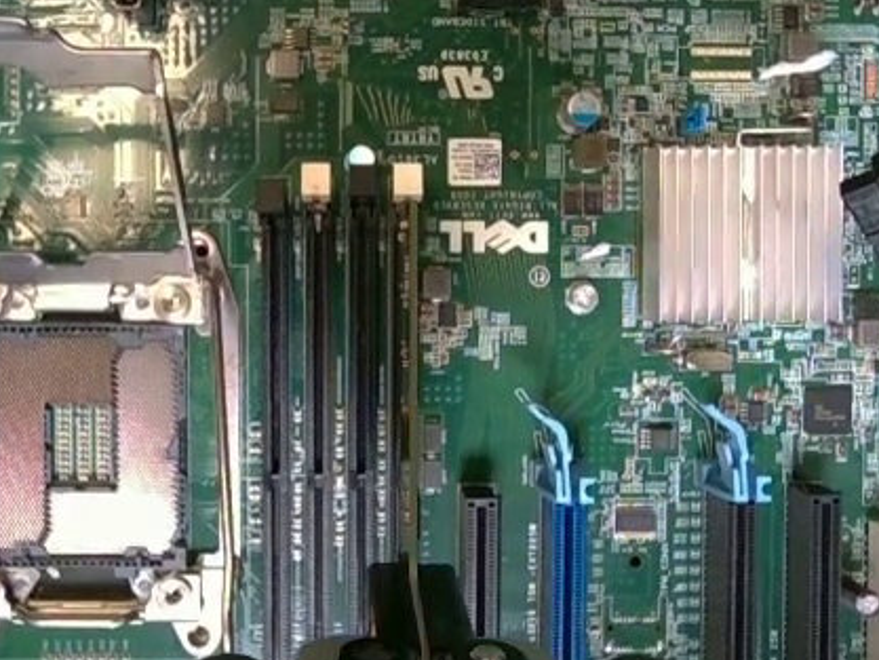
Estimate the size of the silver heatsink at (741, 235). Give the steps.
True span ≈ 4.5 cm
Endpoints: (643, 235), (842, 235)
Span in pixels = 842 - 643 = 199 px
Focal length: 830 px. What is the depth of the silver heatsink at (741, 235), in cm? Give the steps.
Distance = focal length * true span / span in pixels = 830 * 4.5 / 199 = 18.8 cm
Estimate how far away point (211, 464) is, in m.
0.204
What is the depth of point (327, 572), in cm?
20.2
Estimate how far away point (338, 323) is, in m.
0.201
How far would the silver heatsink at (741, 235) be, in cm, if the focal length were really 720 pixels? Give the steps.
Distance = focal length * true span / span in pixels = 720 * 4.5 / 199 = 16.3 cm
